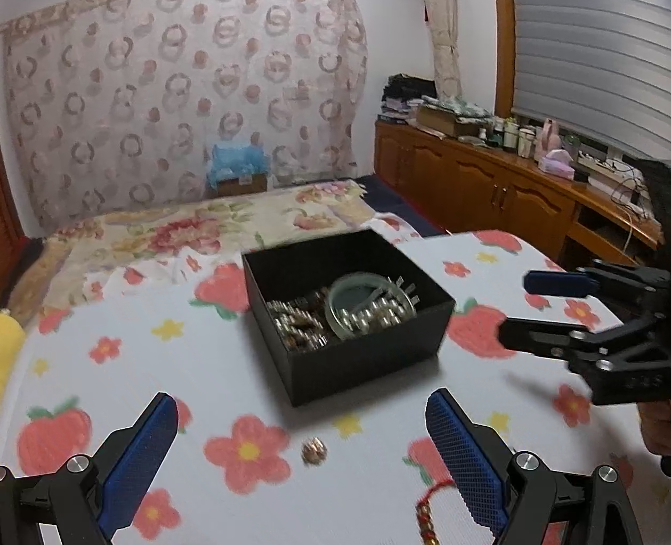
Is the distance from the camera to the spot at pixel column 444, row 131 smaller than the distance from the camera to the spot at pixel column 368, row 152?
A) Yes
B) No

A)

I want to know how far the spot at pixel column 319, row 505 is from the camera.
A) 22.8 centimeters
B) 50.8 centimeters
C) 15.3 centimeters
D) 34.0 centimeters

C)

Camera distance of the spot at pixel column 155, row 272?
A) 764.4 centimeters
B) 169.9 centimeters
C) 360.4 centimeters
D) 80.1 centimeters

D)

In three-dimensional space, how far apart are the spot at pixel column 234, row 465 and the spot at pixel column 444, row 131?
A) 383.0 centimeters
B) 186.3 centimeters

B)

